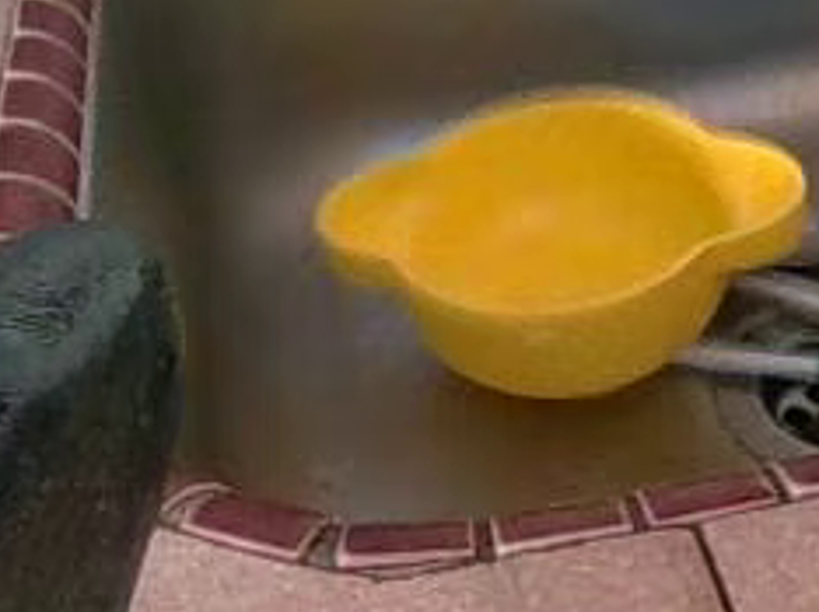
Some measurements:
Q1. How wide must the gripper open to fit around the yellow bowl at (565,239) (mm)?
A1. 117 mm

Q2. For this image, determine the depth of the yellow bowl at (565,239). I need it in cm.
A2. 44.1 cm

